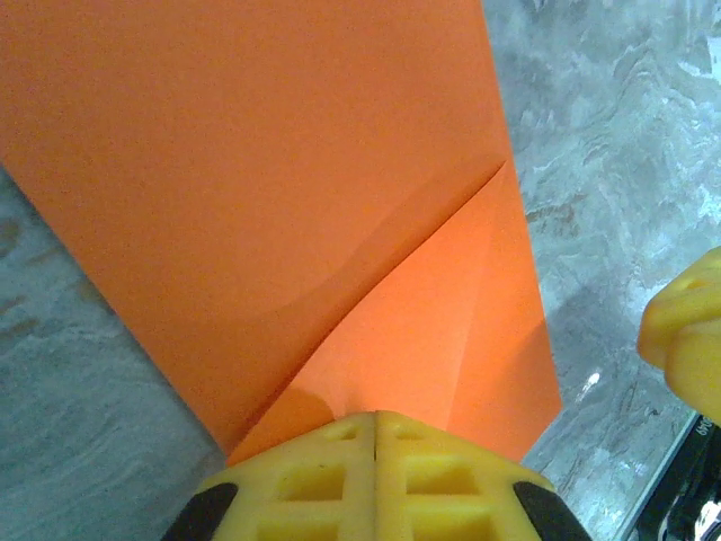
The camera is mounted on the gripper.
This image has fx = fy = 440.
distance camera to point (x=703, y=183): 8 in
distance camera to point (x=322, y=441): 3 in
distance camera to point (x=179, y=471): 3 in
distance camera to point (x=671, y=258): 8 in
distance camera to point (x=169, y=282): 3 in
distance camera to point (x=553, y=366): 6 in
